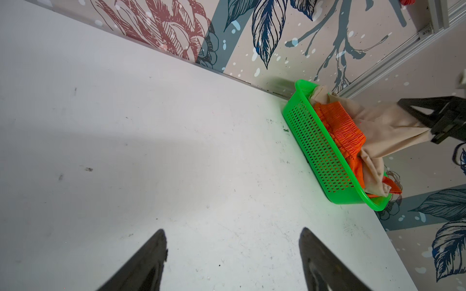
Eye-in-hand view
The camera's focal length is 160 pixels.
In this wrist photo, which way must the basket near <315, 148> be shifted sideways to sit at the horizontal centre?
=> left
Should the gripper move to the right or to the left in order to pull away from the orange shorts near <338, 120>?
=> left
